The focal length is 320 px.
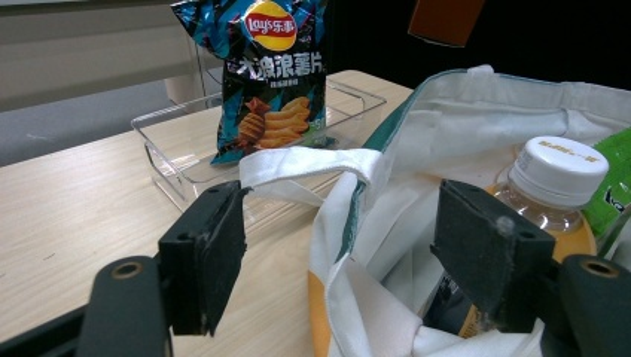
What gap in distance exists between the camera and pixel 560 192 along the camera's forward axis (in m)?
0.13

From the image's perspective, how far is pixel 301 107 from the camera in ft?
1.20

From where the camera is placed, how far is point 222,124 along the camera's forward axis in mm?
379

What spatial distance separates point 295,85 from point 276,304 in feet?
0.73

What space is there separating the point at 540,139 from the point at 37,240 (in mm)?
403

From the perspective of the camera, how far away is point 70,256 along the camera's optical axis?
0.945 ft

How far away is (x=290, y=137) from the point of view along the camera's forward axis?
37.5 centimetres

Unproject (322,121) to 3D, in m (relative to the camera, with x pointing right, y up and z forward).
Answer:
(0.010, 0.070, 0.398)

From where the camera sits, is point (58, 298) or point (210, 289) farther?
point (58, 298)

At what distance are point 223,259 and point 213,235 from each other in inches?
0.40

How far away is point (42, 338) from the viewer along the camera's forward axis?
0.180 feet

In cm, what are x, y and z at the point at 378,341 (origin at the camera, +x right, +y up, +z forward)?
(3.9, -9.9, 19.4)

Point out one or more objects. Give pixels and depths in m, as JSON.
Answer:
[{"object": "bottle", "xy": [549, 185], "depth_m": 0.129}, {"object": "chip bag", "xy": [271, 79], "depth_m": 0.339}]

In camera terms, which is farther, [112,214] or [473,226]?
[112,214]

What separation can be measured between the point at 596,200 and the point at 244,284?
0.780 feet

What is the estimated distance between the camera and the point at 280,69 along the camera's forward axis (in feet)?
1.11

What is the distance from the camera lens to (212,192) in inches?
3.49

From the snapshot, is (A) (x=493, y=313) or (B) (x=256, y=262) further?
(B) (x=256, y=262)
